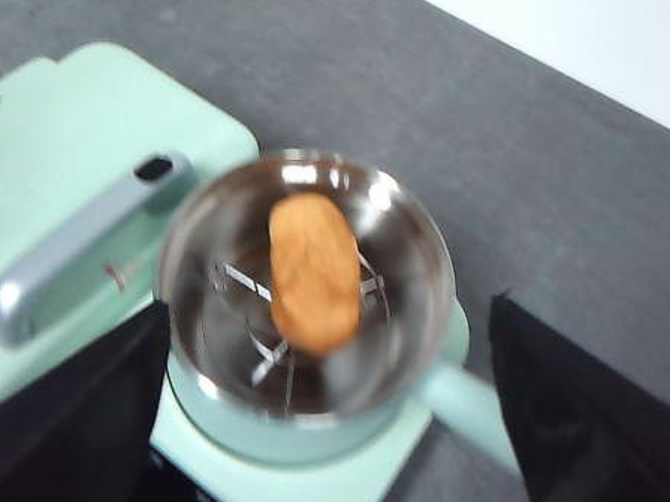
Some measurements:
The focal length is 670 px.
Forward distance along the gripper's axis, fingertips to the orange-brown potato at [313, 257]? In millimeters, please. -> Approx. 208 mm.
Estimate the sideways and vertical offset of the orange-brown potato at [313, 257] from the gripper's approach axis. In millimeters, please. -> Left 8 mm and down 105 mm.
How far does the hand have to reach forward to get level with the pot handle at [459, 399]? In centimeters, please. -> Approx. 17.1 cm.
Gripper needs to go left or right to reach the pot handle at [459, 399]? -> Right.
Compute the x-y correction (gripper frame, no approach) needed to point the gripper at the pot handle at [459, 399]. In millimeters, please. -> Right 66 mm and down 165 mm.
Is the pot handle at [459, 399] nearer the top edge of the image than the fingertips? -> No.
